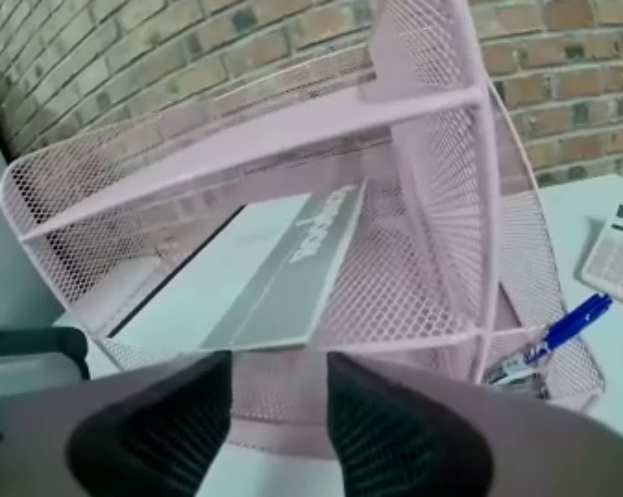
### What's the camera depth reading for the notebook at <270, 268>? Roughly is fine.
About 15 centimeters

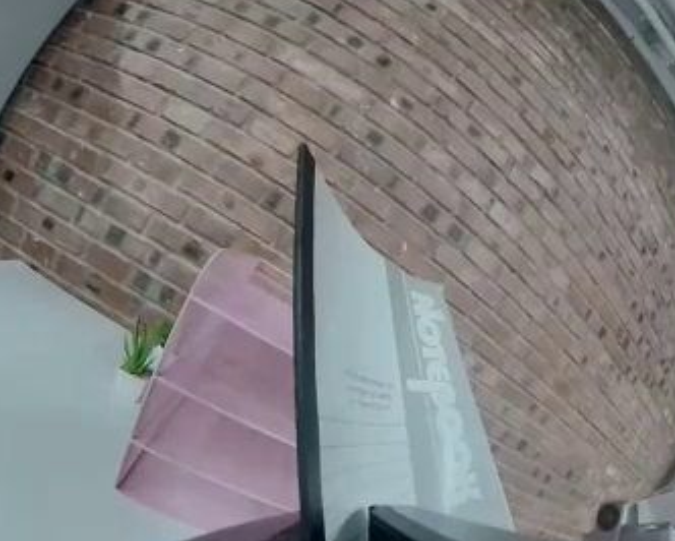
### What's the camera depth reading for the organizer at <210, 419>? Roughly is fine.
About 26 centimeters

